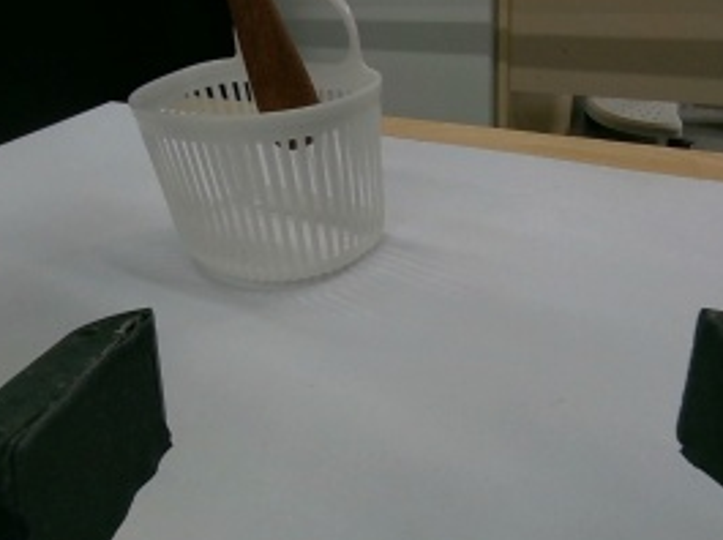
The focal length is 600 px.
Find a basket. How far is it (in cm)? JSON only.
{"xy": [268, 192], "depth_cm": 28.5}
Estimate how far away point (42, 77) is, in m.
0.901
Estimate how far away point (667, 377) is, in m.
0.236
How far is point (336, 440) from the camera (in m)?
0.228
